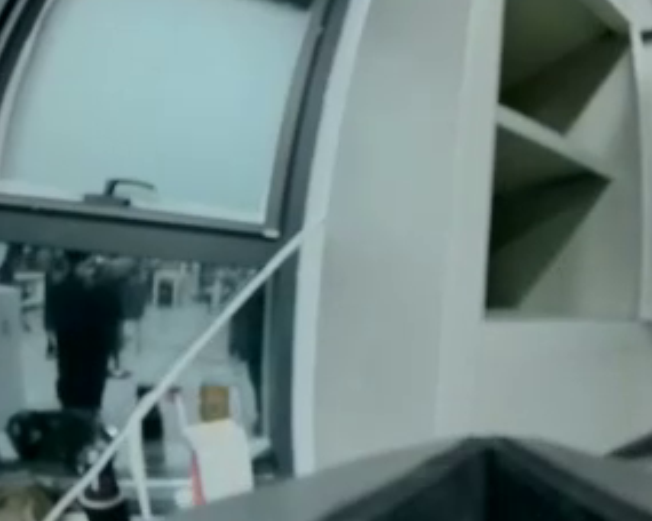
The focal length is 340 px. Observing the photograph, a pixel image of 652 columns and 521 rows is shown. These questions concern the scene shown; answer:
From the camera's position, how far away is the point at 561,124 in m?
0.431

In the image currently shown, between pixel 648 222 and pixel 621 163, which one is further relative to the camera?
pixel 621 163

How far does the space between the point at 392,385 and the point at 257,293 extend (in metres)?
0.671

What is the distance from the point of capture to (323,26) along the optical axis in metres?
0.910

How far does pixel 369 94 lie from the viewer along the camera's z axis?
0.450m

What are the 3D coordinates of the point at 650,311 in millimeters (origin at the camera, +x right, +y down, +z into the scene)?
(342, 59, 255)

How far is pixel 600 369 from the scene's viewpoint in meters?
0.234

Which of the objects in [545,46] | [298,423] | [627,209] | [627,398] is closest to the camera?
[627,398]

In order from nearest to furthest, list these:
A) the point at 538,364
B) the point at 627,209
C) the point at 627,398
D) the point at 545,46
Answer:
the point at 538,364 < the point at 627,398 < the point at 627,209 < the point at 545,46

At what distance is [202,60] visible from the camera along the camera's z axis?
2.989 feet

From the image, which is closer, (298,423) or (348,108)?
(348,108)

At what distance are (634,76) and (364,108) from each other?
37.9cm

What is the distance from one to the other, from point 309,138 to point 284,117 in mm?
98

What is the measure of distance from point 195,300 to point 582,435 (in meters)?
0.832

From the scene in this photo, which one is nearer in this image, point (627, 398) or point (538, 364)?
point (538, 364)

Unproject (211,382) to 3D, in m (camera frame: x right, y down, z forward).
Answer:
(-0.290, 0.288, 0.873)

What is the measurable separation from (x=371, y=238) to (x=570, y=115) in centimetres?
38.5

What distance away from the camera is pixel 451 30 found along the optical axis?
245 mm

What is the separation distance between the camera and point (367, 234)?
36.2 cm

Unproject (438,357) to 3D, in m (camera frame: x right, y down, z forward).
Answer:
(0.066, 0.061, 0.202)

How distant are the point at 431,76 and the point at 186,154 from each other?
77.2 cm

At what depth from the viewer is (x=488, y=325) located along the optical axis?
0.680 ft

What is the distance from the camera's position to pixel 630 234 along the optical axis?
11.77 inches
